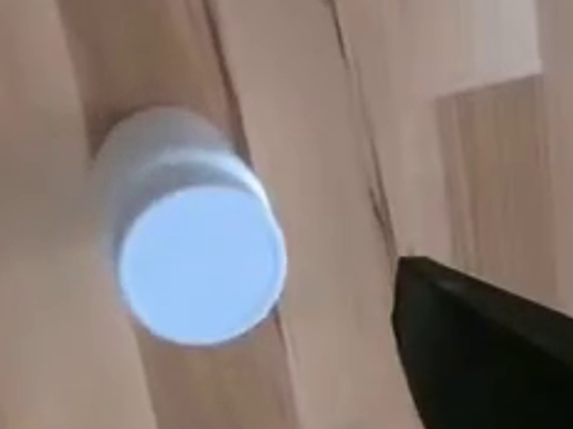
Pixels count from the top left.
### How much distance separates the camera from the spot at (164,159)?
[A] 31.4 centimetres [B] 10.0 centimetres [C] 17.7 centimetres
C

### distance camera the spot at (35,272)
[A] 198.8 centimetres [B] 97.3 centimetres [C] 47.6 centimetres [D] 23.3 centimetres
D

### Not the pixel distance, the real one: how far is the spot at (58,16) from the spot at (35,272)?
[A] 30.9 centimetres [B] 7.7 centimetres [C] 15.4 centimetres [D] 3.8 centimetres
B

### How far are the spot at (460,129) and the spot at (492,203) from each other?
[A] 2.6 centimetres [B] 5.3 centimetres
A

